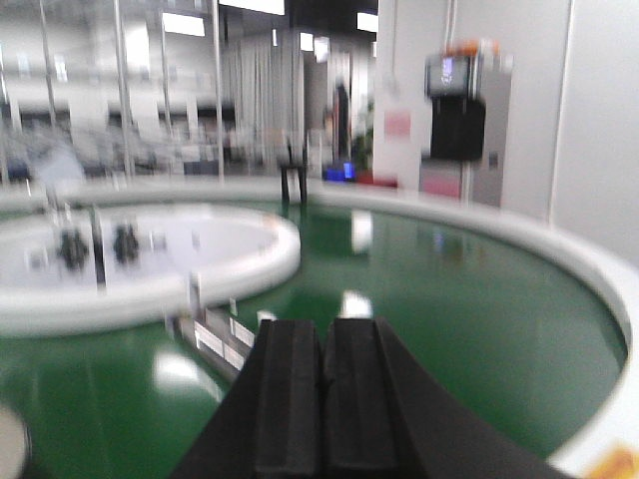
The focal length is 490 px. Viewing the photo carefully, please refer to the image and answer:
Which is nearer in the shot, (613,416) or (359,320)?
(359,320)

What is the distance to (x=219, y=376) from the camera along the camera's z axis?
526 mm

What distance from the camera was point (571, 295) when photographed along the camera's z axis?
741 millimetres

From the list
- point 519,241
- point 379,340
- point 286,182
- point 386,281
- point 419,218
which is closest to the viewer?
point 379,340

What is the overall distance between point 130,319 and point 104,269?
0.53m

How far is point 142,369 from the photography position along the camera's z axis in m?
0.54

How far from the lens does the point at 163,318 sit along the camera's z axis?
67.9cm

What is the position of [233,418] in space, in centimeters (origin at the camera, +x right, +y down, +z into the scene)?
(-1.4, 3.3, 8.4)

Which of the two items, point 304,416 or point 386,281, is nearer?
point 304,416

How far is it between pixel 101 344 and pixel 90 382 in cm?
9.3

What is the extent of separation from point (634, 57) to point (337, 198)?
2231 millimetres

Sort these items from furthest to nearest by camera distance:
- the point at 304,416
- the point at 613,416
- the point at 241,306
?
the point at 241,306, the point at 613,416, the point at 304,416

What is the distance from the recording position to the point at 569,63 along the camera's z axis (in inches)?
118.37

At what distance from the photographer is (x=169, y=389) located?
499mm

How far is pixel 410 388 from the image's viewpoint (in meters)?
0.09

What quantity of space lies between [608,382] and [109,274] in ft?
3.28

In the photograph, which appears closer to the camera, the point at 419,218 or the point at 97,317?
the point at 97,317

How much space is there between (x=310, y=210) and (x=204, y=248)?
0.38m

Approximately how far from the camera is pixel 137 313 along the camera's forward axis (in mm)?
657

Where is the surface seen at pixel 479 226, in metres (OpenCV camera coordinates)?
(0.389, 0.002, 1.188)

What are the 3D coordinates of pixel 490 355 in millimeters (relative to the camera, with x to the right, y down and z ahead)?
(195, 148, 561)

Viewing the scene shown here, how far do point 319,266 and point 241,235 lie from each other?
0.30m

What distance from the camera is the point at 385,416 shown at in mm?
85
